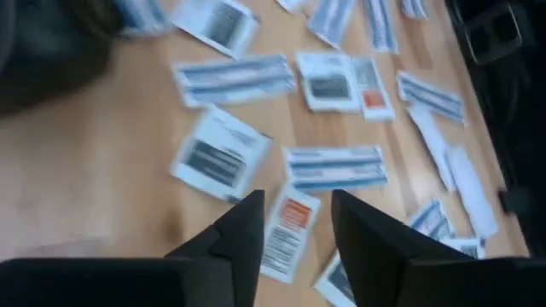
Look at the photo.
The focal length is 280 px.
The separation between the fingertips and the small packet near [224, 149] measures 0.094 m.
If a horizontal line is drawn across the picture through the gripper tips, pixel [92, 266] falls below it.
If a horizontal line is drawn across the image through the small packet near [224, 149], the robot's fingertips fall below it.
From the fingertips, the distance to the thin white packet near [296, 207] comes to 0.091 m.
